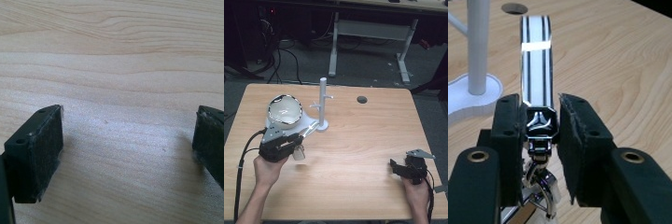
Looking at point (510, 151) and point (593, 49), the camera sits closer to point (510, 151).
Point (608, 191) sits 0.079 metres from the camera.
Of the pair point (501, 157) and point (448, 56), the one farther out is point (448, 56).
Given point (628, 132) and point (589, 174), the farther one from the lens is point (628, 132).
